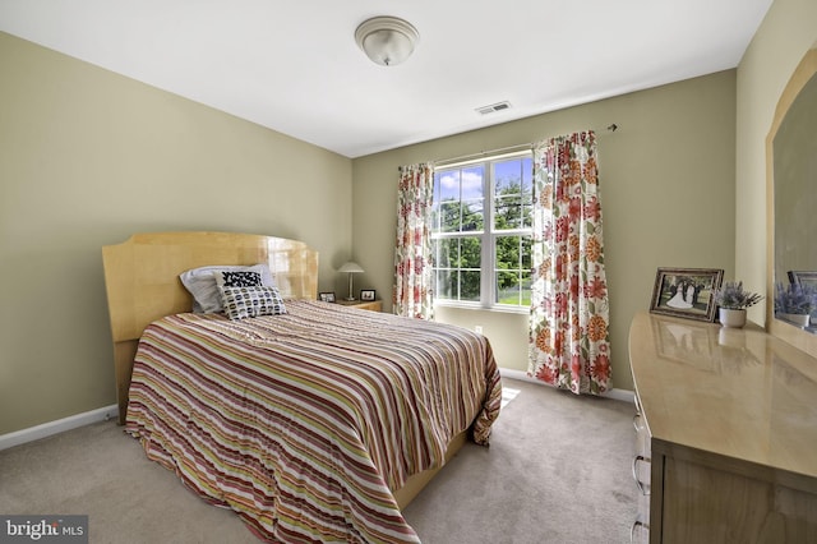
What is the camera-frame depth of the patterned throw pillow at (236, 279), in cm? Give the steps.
Opposite edges: (215, 278), (261, 277)
Physical span parallel to the image plane: about 38.3 cm
Span in the image = sqrt((261 - 215)^2 + (278 - 277)^2) = 46 px
Focal length: about 340 px
Distance from the camera = focal length * physical span / span in the image = 340 * 38.3 / 46 = 283.1 cm
